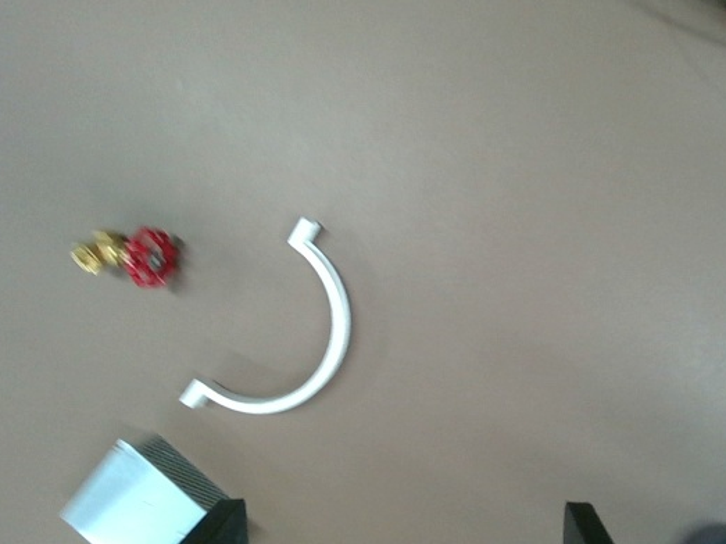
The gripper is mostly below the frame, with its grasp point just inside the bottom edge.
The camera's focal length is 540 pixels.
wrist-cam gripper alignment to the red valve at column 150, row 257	Left by 23.3 centimetres, then up by 9.6 centimetres
